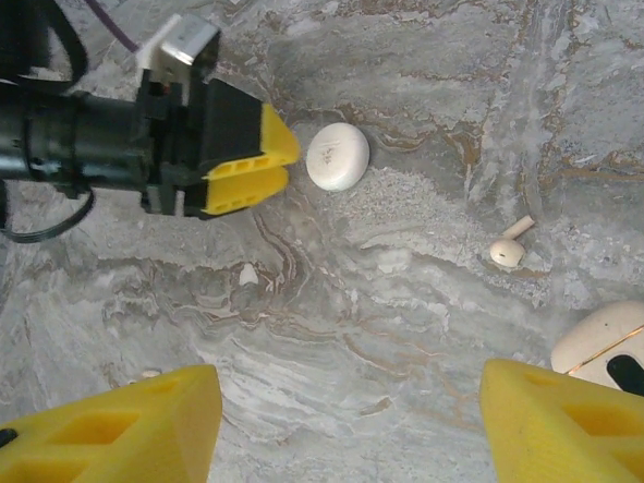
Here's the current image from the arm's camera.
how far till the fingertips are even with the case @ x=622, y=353 About 2.8 inches along the axis.
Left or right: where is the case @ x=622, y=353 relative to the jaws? I'm going with right.
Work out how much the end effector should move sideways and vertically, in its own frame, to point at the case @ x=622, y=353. Go 4.7 inches to the right and 2.3 inches down.
